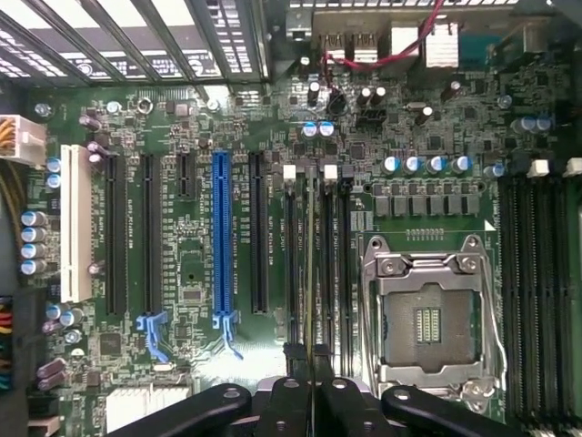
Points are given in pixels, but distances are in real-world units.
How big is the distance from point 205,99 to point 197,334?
0.14m

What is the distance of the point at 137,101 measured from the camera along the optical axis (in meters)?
0.21

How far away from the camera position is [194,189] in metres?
0.20

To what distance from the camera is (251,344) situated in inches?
8.05

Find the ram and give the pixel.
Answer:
[309,264]

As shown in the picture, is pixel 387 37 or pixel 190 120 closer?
pixel 387 37

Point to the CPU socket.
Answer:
(427, 319)

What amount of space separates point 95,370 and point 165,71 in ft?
0.57

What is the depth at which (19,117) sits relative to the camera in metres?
0.19

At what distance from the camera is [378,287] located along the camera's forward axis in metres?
0.20

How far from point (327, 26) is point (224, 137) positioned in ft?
0.27

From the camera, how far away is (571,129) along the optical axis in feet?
0.68

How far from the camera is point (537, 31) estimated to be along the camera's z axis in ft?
0.61

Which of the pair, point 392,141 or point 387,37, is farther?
point 392,141

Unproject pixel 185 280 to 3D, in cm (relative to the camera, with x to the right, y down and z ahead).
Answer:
(-6.1, 3.3, 20.6)

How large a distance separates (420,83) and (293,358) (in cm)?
16.6

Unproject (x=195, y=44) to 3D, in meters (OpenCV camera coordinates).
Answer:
(-0.045, -0.084, 0.168)

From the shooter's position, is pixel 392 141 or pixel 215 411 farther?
pixel 392 141

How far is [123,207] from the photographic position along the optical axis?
0.20 meters
